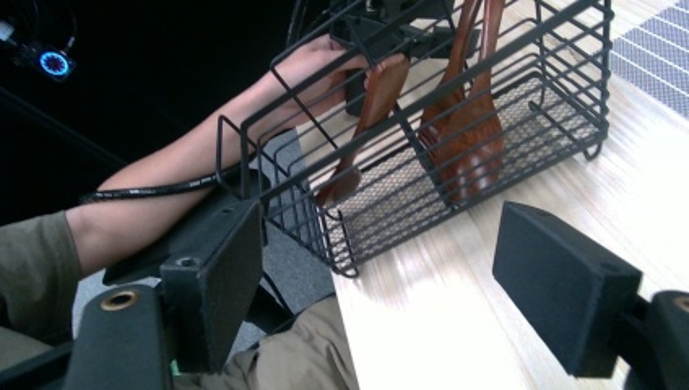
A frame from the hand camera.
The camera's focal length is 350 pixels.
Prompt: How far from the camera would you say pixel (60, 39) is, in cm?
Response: It's 92.9 cm away.

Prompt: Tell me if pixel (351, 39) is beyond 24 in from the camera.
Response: no

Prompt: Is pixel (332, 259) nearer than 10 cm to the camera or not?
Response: no

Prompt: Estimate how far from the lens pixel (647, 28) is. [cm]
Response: I'd estimate 27.0 cm.

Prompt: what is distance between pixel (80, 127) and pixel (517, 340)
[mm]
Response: Approximately 1205 mm.

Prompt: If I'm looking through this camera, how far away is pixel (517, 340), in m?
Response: Approximately 0.209 m.

